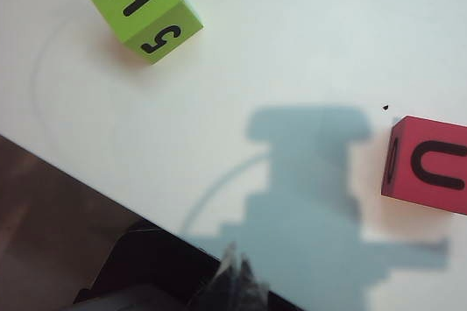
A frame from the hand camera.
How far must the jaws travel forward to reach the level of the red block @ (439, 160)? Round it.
Around 12 centimetres forward.
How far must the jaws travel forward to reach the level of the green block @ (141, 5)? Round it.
Around 21 centimetres forward.
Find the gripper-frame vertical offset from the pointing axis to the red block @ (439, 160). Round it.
Shift 6 centimetres down.
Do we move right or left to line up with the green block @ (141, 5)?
I'd say left.
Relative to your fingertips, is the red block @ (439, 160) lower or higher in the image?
The red block @ (439, 160) is higher in the image.
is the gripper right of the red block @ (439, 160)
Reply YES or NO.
NO.
